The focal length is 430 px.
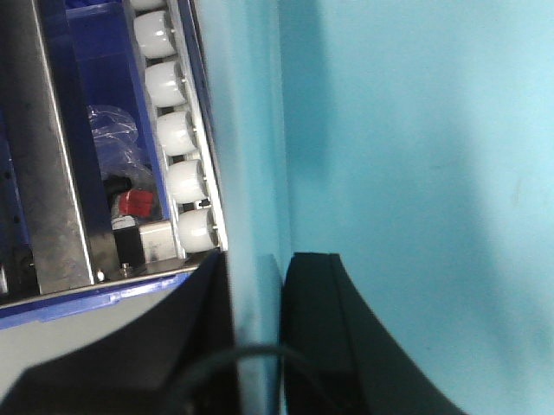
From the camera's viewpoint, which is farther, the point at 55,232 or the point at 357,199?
the point at 55,232

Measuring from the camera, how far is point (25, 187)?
273 mm

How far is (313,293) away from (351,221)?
104 mm

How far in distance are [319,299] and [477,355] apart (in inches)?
5.35

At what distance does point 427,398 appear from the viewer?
2.49 inches

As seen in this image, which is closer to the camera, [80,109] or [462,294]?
[462,294]

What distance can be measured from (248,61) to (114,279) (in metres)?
0.226

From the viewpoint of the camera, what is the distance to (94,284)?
0.908ft

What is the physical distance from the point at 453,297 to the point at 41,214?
24.1 centimetres

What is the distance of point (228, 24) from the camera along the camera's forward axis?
84mm

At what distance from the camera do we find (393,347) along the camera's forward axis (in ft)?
0.253

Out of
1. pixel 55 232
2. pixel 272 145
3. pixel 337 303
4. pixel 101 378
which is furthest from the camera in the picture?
pixel 55 232

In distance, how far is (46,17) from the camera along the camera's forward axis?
28.3 cm

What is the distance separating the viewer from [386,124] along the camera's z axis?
19.1cm

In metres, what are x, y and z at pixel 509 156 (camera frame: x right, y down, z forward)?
(0.105, -0.014, 0.187)

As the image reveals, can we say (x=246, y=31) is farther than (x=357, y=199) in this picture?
No

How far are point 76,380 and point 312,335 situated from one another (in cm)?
4.0

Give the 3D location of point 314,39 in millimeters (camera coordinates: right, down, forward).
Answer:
(21, -67, 191)

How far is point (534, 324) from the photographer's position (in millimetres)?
188

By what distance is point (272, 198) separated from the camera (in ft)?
0.456

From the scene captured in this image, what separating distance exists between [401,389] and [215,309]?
3.9 cm

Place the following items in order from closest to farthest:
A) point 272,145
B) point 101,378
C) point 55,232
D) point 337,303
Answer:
point 101,378
point 337,303
point 272,145
point 55,232

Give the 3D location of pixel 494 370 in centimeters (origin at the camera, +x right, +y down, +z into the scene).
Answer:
(9.9, 8.0, 18.8)
